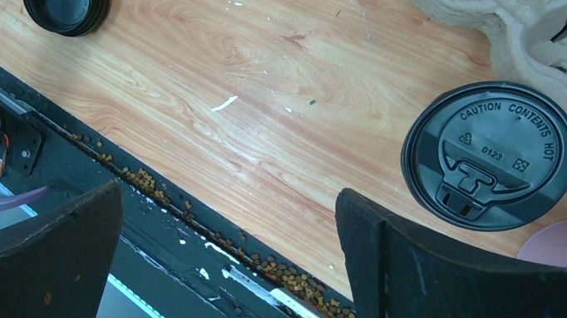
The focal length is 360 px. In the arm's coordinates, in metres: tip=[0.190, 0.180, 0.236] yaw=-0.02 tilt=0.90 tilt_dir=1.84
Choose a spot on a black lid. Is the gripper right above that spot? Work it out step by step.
Black lid: at (489, 158)
Going straight down, the gripper lands at: (315, 160)
Gap right in the image ≈ 0.119 m
Gap up in the image ≈ 0.010 m
Image right, in the arm's axes = (cos(yaw), sin(yaw)) = (cos(-0.02), sin(-0.02)) = (1.000, -0.020)
Image up, in the arm's axes = (-sin(yaw), cos(yaw)) = (0.020, 1.000)
Move = gap right × image right + gap up × image up = 0.119 × (1.000, -0.020) + 0.010 × (0.020, 1.000) = (0.119, 0.008) m
New position = tip + move = (0.190, 0.180) + (0.119, 0.008) = (0.309, 0.188) m
Length of the move = √(0.119² + 0.008²) = 0.119 m
Lined up (within 0.02 m)? 0.119 ≥ 0.02, so no
